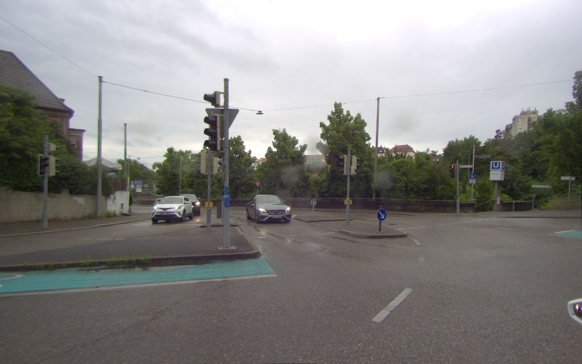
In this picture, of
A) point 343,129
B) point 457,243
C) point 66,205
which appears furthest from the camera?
point 343,129

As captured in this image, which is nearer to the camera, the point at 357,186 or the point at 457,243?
the point at 457,243

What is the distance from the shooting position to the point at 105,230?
12.0 meters

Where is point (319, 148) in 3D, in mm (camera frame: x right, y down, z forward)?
(2586, -3462, 29828)

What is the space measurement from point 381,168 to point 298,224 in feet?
41.8

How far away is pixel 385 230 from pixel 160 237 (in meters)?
7.24

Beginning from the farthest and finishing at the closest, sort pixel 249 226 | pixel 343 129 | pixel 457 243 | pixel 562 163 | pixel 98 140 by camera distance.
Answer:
1. pixel 343 129
2. pixel 562 163
3. pixel 98 140
4. pixel 249 226
5. pixel 457 243

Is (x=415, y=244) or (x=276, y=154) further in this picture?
(x=276, y=154)

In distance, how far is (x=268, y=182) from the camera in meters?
38.6

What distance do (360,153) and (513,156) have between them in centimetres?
5536

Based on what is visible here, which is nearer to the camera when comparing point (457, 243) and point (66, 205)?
point (457, 243)

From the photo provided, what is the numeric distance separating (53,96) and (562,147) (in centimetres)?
4128

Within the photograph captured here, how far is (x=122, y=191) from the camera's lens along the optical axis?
24.4 metres

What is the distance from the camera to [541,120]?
84.0 feet

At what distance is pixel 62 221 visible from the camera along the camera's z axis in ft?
49.1

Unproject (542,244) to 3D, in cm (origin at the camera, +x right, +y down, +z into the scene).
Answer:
(658, 153, 788)

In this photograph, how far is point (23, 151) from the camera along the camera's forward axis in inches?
574

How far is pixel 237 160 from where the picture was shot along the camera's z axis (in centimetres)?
4221

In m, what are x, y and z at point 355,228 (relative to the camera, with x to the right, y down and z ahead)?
(2.21, 1.51, 10.66)

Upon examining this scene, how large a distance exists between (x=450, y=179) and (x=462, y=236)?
49.2 feet

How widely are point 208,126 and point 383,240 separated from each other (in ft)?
18.6

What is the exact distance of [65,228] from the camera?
13153mm

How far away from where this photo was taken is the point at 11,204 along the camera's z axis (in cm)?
1452
